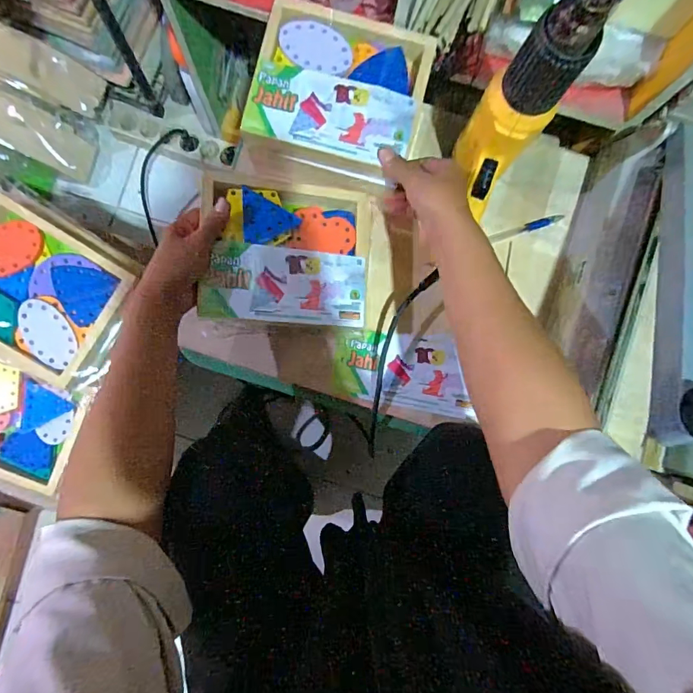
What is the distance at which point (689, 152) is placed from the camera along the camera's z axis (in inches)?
17.58

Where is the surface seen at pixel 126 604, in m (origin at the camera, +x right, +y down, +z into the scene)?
(-0.132, 0.155, 0.236)

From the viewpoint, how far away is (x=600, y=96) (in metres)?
0.548

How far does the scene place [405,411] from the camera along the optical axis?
534 millimetres

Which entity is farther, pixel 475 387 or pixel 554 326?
pixel 554 326

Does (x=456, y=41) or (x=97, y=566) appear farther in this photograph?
(x=456, y=41)

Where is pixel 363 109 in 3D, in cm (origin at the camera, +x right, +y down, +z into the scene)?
(1.7, -25.4, 47.1)

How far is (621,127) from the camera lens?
1.768 feet

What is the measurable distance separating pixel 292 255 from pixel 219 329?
0.137 meters

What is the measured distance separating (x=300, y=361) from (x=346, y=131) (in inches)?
10.51

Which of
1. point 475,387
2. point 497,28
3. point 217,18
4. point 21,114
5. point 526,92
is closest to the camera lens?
point 475,387

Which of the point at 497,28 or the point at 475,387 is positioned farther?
the point at 497,28

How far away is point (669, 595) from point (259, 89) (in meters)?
0.540

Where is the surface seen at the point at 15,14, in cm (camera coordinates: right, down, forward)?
(-57.4, -57.1, 73.6)

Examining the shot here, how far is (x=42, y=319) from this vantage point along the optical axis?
1.570ft

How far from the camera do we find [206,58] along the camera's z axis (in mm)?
681

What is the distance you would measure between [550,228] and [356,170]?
0.266 m

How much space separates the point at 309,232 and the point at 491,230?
0.249 meters

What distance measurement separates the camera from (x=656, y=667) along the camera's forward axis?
0.598 feet

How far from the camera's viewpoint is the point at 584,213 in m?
0.559

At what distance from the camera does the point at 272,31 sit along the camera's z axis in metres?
0.476

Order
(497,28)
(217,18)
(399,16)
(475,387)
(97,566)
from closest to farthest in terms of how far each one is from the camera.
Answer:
1. (97,566)
2. (475,387)
3. (399,16)
4. (497,28)
5. (217,18)

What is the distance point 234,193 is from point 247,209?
23 millimetres
